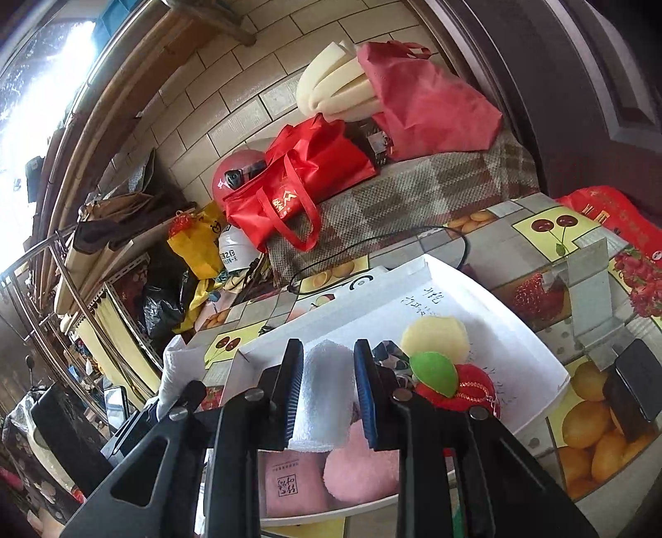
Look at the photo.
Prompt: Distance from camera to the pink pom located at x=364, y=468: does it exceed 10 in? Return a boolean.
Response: False

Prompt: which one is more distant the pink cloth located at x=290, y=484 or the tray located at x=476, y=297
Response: The tray.

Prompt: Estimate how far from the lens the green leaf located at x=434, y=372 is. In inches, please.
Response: Approx. 6 in.

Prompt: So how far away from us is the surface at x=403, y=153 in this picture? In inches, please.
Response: Approx. 21 in.

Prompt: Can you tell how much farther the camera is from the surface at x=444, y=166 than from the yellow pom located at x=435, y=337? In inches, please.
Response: Approx. 10 in.

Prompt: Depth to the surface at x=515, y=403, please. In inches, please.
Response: Approx. 6 in.

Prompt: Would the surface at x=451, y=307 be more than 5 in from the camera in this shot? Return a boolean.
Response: True

